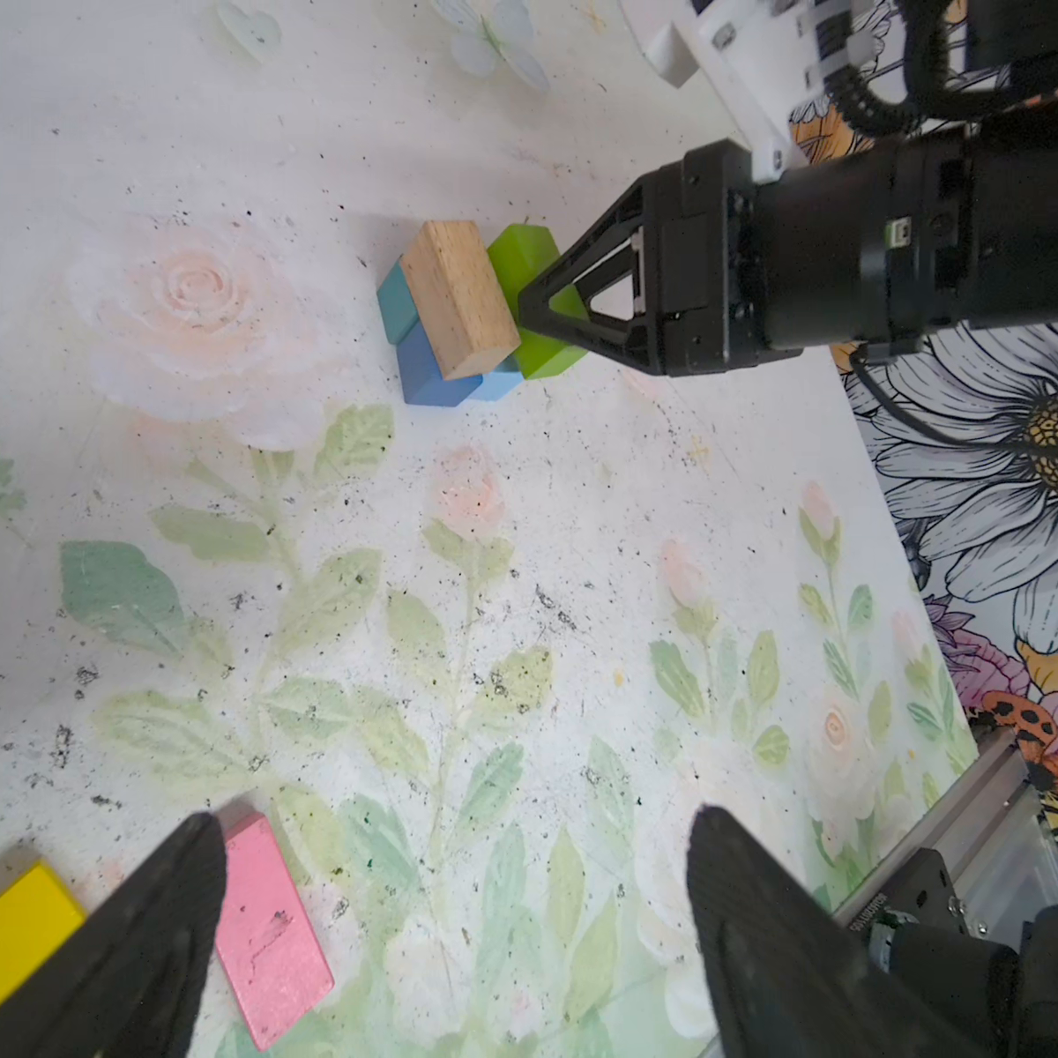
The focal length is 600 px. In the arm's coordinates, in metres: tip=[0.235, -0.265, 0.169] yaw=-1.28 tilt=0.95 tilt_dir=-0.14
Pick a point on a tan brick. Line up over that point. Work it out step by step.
Tan brick: pixel (454, 298)
Spot straight below the gripper: (243, 797)
Error right in the image: about 0.053 m
Error up in the image: about 0.188 m
Image right, in the arm's axes = (cos(yaw), sin(yaw)) = (cos(-1.28), sin(-1.28)) = (0.287, -0.958)
Image up, in the arm's axes = (-sin(yaw), cos(yaw)) = (0.958, 0.287)
Move = error right * image right + error up * image up = 0.053 * (0.287, -0.958) + 0.188 * (0.958, 0.287) = (0.195, 0.003) m
Goal = tip + move = (0.235, -0.265) + (0.195, 0.003) = (0.430, -0.262) m
Distance to move = sqrt(0.195^2 + 0.003^2) = 0.195 m
Lined up before moving (within 0.02 m)? 0.195 >= 0.02, so no
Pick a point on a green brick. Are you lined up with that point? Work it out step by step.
Green brick: pixel (520, 257)
Spot straight below the gripper: (243, 797)
Error right in the image: about 0.082 m
Error up in the image: about 0.215 m
Image right, in the arm's axes = (cos(yaw), sin(yaw)) = (cos(-1.28), sin(-1.28)) = (0.287, -0.958)
Image up, in the arm's axes = (-sin(yaw), cos(yaw)) = (0.958, 0.287)
Move = error right * image right + error up * image up = 0.082 * (0.287, -0.958) + 0.215 * (0.958, 0.287) = (0.230, -0.017) m
Goal = tip + move = (0.235, -0.265) + (0.230, -0.017) = (0.465, -0.282) m
Distance to move = sqrt(0.230^2 + (-0.017)^2) = 0.231 m
Lined up (within 0.02 m)? 0.231 >= 0.02, so no
